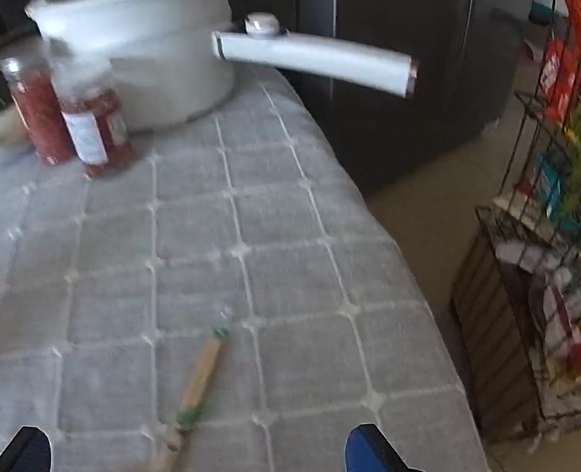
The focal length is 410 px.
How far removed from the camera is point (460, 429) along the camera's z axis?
230mm

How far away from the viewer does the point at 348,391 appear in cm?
24.7

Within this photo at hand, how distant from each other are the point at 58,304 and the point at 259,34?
0.325 meters

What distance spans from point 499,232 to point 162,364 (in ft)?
1.481

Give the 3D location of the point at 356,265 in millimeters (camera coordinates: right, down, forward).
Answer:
(53, 22, 320)

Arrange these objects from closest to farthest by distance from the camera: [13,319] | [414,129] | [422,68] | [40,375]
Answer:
[40,375] < [13,319] < [422,68] < [414,129]

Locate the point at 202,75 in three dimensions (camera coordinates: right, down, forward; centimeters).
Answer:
(-8.7, -18.1, 41.9)

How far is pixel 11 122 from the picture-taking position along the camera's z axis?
0.370 m

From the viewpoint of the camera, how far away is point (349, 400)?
0.243 m

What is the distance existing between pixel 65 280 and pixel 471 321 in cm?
53.7

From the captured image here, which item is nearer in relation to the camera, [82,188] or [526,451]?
[82,188]

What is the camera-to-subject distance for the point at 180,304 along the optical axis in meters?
0.288

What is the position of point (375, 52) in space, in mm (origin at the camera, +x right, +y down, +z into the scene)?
(91, -183, 369)

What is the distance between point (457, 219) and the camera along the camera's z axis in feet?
2.704

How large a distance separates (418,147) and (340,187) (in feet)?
1.799

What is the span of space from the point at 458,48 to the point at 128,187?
0.710 meters

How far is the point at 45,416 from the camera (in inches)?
8.56

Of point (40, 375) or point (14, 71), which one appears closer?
point (40, 375)

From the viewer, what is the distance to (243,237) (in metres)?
0.336

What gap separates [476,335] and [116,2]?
1.957 ft

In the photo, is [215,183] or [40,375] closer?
[40,375]

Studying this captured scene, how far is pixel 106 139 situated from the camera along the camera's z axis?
1.164ft

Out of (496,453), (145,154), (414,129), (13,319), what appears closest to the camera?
(13,319)
